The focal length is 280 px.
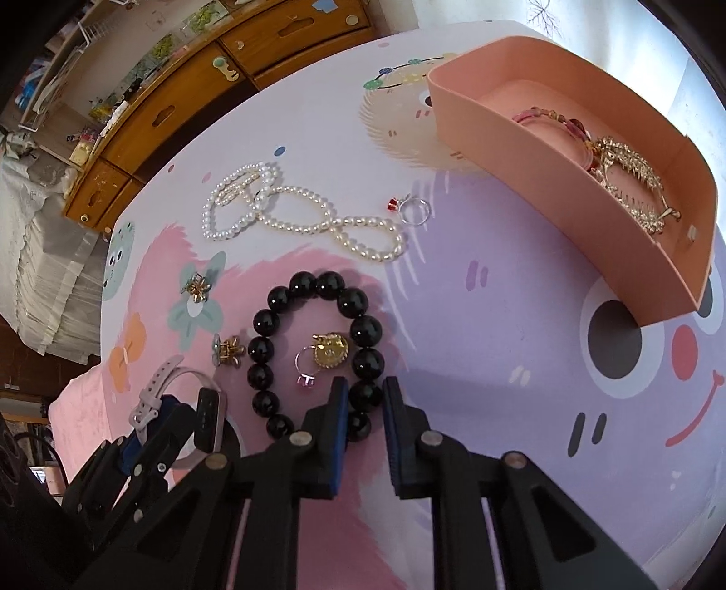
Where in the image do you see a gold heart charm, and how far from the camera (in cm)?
(328, 351), 14.0 cm

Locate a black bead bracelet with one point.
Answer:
[289,290]

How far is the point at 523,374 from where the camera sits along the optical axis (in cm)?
11.2

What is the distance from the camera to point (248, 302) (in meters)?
0.17

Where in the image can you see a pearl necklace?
(295, 218)

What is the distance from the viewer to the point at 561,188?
0.308ft

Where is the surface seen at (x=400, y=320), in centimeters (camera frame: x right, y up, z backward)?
(1.8, -0.4, -13.5)

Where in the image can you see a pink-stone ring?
[304, 370]

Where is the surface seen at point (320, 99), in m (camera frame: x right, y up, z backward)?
(-0.039, 0.190, -0.192)

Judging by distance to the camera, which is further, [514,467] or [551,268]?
[551,268]

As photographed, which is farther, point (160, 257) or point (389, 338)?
point (160, 257)

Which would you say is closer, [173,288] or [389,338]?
[389,338]

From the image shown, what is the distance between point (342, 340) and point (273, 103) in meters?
0.25

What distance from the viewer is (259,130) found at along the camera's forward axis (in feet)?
0.68

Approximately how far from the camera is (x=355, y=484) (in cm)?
12.5

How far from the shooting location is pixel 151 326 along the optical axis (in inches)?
7.86

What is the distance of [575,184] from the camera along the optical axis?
0.08m

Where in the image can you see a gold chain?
[630,172]

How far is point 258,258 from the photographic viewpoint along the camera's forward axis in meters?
0.17

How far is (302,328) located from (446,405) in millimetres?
85

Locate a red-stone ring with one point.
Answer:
(415, 209)

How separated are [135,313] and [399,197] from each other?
0.27m

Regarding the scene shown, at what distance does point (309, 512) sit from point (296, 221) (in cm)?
17.8
